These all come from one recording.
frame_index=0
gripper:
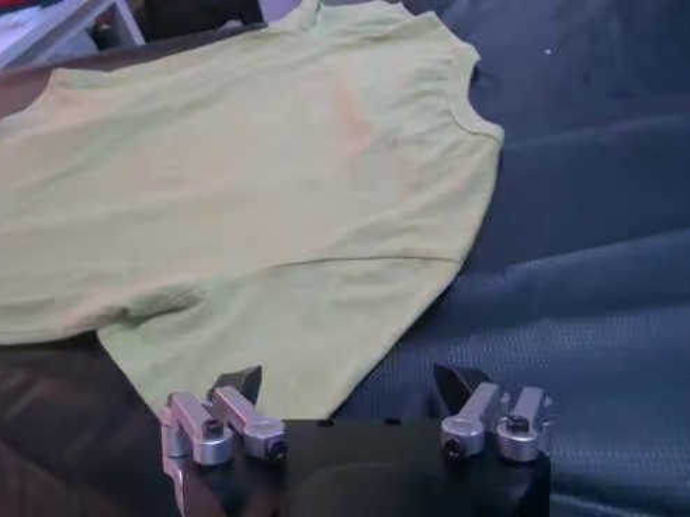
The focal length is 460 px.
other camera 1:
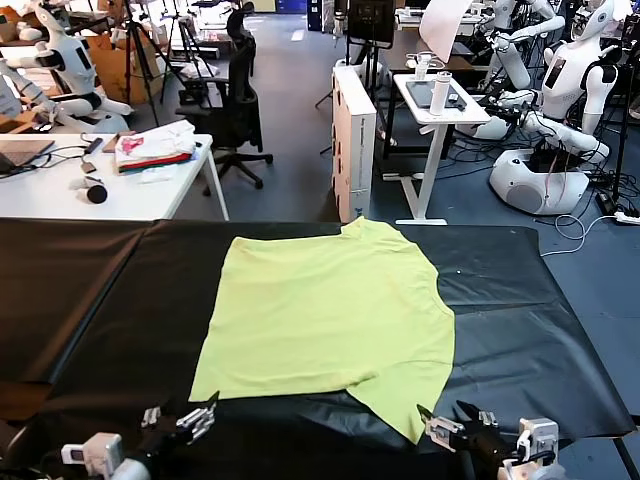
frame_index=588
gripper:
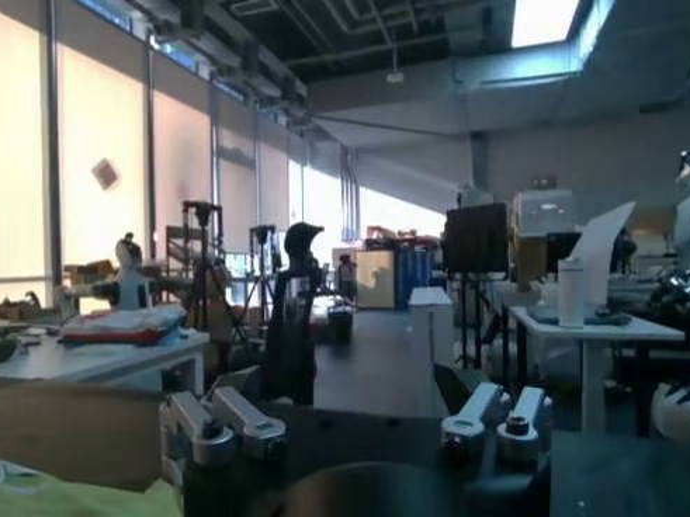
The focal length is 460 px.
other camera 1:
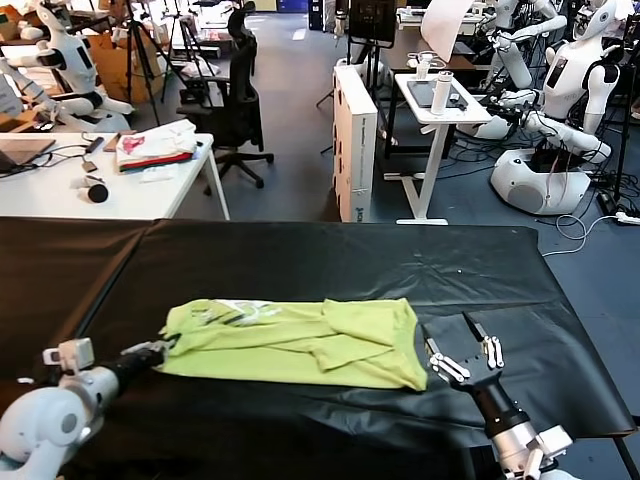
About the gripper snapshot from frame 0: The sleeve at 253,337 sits 28.0 centimeters from the camera.
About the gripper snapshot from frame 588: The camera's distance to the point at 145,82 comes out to 501.8 centimeters.
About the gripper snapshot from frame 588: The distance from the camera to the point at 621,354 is 334.0 centimeters.
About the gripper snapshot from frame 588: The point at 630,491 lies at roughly 45.2 centimeters from the camera.
